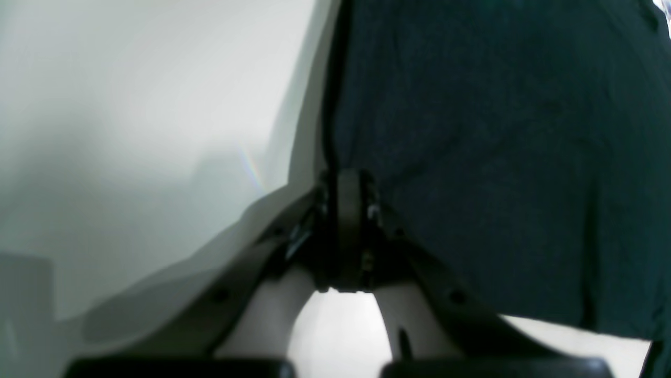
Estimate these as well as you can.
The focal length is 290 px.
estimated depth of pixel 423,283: 65 mm.
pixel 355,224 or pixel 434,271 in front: Pixel 434,271.
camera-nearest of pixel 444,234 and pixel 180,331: Pixel 180,331.
